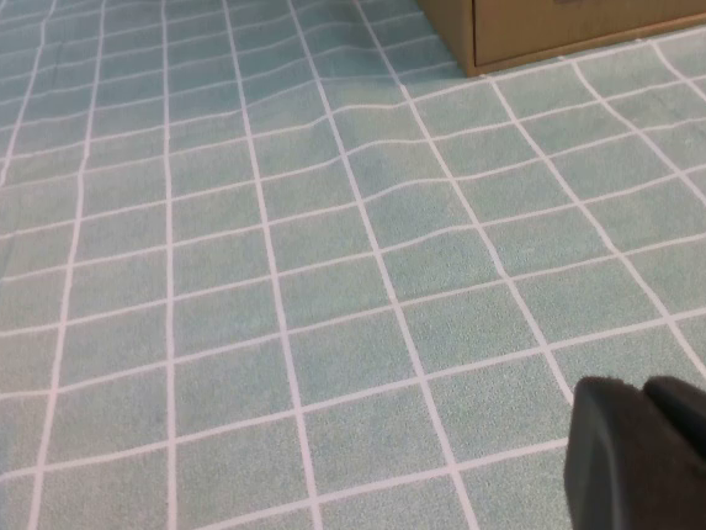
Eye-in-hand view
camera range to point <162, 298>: 0.314 metres
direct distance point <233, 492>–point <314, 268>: 0.106 metres
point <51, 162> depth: 0.414 metres
